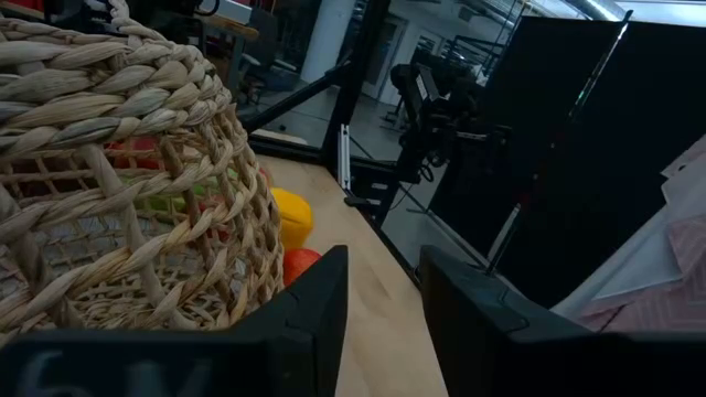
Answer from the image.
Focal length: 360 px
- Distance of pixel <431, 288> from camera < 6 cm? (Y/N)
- N
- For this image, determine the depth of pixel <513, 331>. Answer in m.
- Approx. 0.058 m
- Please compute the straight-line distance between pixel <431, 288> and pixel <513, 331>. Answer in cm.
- Approx. 3.5 cm
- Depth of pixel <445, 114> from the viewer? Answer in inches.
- Approx. 33.8 in
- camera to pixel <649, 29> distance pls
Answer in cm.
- Approx. 216.6 cm
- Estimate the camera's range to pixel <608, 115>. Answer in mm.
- Approx. 2284 mm
